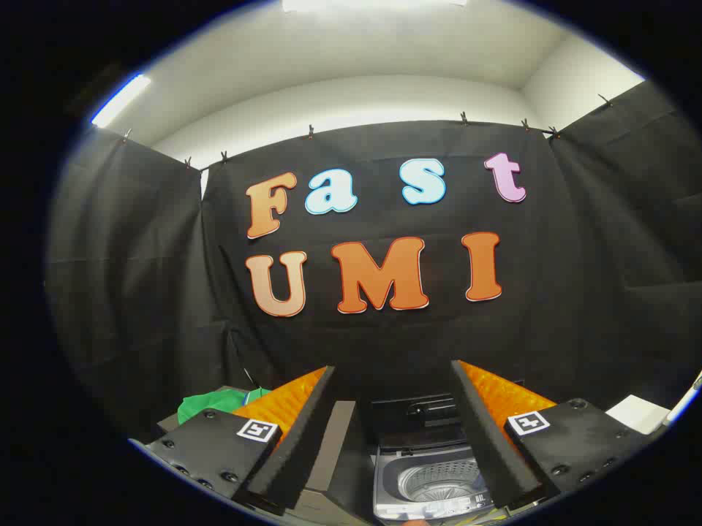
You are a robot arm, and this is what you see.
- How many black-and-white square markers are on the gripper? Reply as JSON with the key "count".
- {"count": 2}
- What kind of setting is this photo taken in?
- An indoor space with black curtains
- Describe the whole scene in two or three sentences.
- A fisheye view looks past two gripper fingers with orange parts and black-and-white square markers. Beyond them, black cloth hangs around the space with large colorful cut-out letters on it. Below are a grey machine with an open top showing a metallic-looking drum and, to the left, some green fabric.
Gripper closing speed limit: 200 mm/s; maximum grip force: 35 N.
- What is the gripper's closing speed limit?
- The gripper's closing speed limit is 200 mm/s.
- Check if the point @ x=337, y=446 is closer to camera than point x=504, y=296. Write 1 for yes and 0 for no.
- 1
